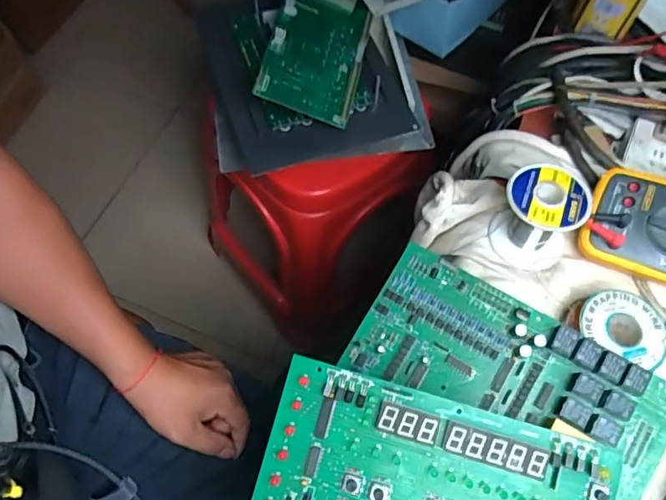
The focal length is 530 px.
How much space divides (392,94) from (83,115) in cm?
100.1

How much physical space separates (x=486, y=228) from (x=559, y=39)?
0.264 metres

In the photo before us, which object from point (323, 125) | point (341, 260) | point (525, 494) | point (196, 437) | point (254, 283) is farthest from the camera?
point (341, 260)

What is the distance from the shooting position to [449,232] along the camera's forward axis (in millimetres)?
493

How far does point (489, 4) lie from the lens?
2.612 feet

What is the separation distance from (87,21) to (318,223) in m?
1.045

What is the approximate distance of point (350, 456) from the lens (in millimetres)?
342

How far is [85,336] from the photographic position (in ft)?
1.519

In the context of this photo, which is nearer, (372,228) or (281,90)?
(281,90)

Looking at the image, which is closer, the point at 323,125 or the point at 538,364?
the point at 538,364

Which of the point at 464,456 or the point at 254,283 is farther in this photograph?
the point at 254,283

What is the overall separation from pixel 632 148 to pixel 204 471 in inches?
21.03

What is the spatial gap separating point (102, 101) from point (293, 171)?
920mm

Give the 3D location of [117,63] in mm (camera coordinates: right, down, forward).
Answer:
(-566, -489, 1429)

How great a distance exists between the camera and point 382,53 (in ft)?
2.509

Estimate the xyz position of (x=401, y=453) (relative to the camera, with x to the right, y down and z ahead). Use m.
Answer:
(0.044, 0.132, 0.339)

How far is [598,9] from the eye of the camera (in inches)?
22.35

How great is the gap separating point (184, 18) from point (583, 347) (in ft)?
4.467

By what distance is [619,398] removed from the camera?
0.361 metres

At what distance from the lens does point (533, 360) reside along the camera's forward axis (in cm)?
38.7

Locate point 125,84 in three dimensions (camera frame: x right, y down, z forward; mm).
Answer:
(-544, -434, 1428)

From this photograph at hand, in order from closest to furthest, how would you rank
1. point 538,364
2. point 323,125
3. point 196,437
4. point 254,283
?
point 538,364, point 196,437, point 323,125, point 254,283

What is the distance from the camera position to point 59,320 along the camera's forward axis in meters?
0.458
